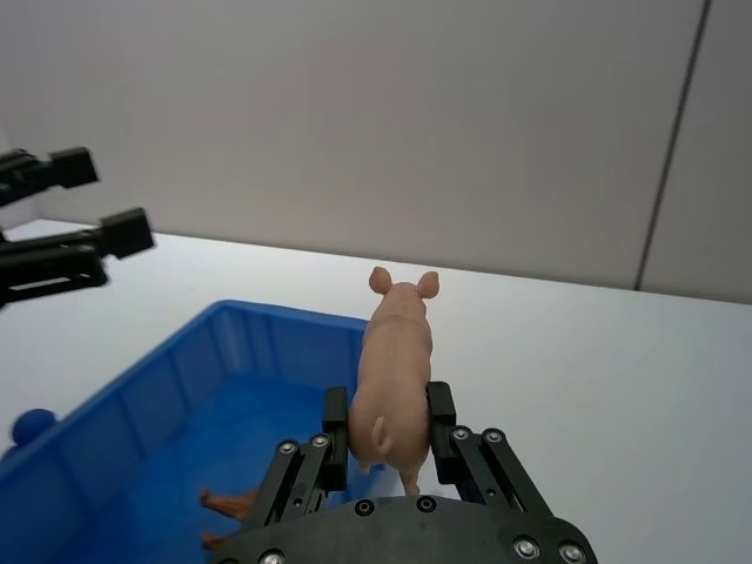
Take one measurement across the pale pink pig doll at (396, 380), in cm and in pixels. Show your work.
Actual span ~ 2.3 cm
Edges: (359, 378), (427, 382)
Apparent span = sqrt((427 - 359)**2 + (382 - 378)**2) = 68 px
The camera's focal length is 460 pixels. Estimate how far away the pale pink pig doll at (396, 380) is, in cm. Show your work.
Depth = focal length * actual span / apparent span = 460 * 2.3 / 68 = 15.6 cm
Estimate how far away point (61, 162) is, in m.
0.237
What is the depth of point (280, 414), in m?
0.364
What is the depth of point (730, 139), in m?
0.420
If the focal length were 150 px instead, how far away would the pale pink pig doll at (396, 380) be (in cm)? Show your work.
Depth = focal length * actual span / apparent span = 150 * 2.3 / 68 = 5.1 cm
